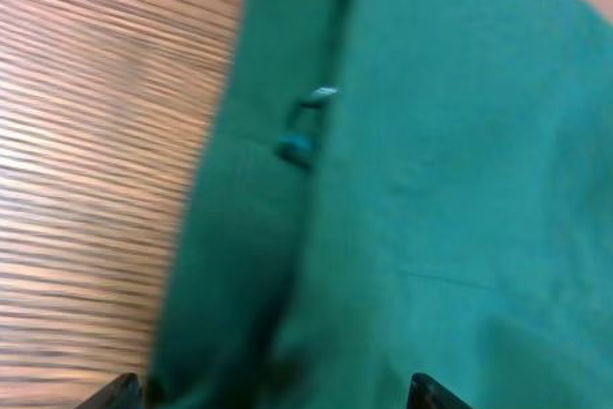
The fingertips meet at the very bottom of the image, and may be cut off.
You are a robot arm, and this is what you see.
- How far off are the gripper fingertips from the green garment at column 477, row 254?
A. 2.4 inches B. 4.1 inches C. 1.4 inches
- B. 4.1 inches
